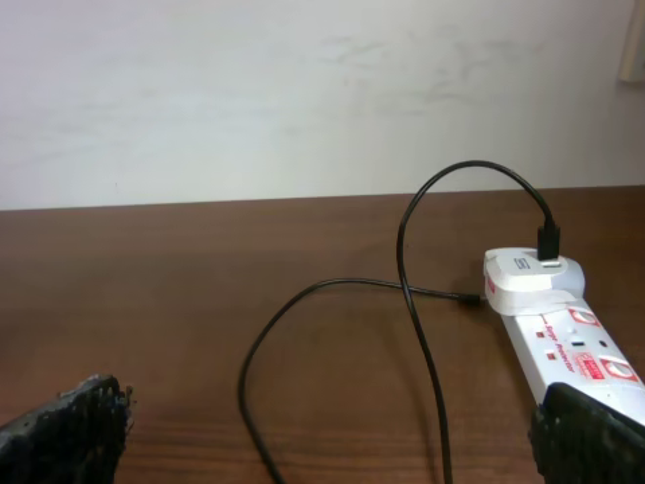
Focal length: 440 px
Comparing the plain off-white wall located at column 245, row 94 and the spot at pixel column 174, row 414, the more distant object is the plain off-white wall located at column 245, row 94.
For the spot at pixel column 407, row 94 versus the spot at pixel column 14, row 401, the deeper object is the spot at pixel column 407, row 94.
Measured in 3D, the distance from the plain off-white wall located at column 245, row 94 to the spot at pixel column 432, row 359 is 414 mm.
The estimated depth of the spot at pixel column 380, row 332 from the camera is 371 mm.
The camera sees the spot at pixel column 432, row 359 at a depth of 335 mm.
